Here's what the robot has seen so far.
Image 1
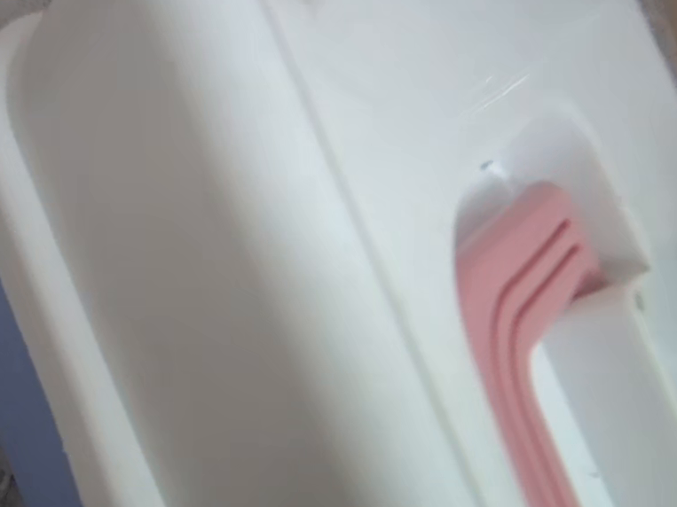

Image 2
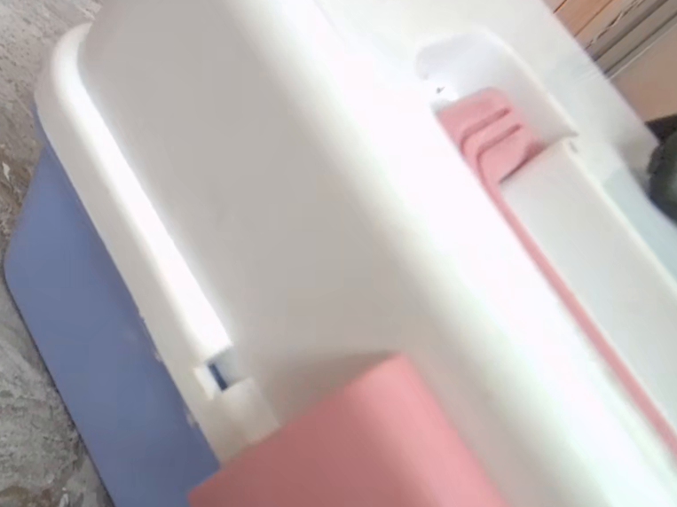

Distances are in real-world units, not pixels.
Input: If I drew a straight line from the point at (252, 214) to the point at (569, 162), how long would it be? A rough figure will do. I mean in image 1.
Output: 7 centimeters
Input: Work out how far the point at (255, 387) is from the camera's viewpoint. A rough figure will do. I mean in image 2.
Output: 12 centimeters
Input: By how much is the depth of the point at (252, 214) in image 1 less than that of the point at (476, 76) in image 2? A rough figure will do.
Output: 9 centimeters
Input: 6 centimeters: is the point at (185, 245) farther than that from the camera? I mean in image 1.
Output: yes
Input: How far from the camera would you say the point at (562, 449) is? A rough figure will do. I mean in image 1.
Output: 12 centimeters
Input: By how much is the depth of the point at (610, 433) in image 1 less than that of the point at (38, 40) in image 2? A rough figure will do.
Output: 14 centimeters
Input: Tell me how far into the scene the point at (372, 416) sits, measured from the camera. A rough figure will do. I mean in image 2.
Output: 10 centimeters
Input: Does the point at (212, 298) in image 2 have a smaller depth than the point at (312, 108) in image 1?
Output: no
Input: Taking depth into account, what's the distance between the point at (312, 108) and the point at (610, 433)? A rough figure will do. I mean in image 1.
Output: 8 centimeters
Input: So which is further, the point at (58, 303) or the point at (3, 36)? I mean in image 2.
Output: the point at (3, 36)
